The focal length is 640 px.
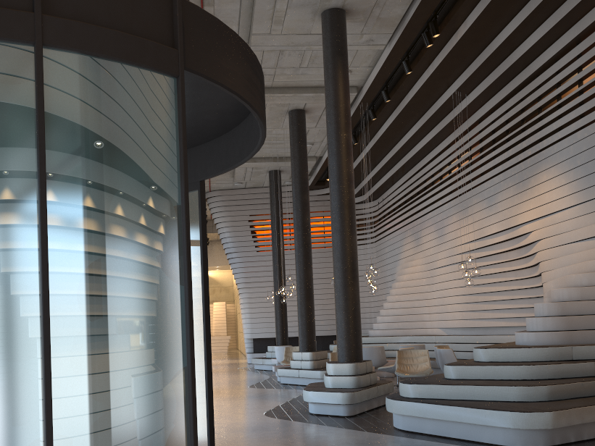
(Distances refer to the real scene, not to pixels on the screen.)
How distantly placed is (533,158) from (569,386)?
5147mm

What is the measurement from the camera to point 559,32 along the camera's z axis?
32.6 feet

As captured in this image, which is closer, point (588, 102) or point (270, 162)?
point (588, 102)

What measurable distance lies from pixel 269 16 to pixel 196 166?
5749 mm

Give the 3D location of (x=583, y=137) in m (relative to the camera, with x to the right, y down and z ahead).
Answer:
(4.08, -1.20, 9.56)

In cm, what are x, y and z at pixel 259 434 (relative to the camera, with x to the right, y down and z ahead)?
(-44, 251, 734)

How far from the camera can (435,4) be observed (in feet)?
32.9

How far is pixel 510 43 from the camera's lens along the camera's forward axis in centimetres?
1066

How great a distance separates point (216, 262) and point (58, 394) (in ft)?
107

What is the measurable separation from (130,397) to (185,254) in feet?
2.14

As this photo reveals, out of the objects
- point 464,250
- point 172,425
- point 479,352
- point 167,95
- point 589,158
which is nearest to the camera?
point 172,425

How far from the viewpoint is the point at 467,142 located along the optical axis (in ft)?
46.5

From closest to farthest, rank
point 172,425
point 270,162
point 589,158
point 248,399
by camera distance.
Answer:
1. point 172,425
2. point 589,158
3. point 248,399
4. point 270,162

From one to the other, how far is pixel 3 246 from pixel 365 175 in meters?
18.0

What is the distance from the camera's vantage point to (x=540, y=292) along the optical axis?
11.8 m

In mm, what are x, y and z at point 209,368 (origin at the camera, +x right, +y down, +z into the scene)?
(-680, 1131, 4851)

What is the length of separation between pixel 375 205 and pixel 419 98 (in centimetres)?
884

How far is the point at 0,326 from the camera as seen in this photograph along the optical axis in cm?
225

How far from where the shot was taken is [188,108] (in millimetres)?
4261

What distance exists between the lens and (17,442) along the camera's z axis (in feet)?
7.21

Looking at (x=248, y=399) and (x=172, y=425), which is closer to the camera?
(x=172, y=425)

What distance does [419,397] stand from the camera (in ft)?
23.8
